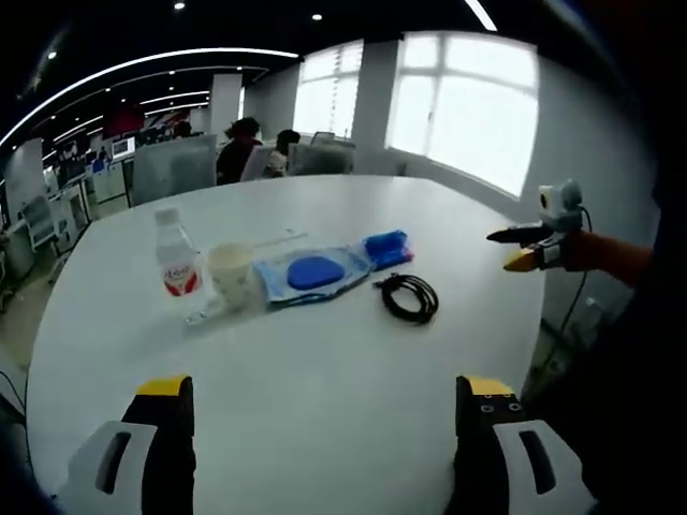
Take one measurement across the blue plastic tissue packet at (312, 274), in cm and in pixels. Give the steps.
Actual size ≈ 21.4 cm
Edge pixels: (264, 281), (373, 267)
Size in the image = √((373 - 264)² + (281 - 267)²) = 110 px
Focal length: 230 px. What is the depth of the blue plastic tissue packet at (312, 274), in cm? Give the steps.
Depth = focal length · actual size / size in the image = 230 · 21.4 / 110 = 44.7 cm
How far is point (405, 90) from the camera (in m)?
2.208
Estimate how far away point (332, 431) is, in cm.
21.0
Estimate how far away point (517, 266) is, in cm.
21.8
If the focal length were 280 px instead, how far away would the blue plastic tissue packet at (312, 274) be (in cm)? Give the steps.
Depth = focal length · actual size / size in the image = 280 · 21.4 / 110 = 54.5 cm
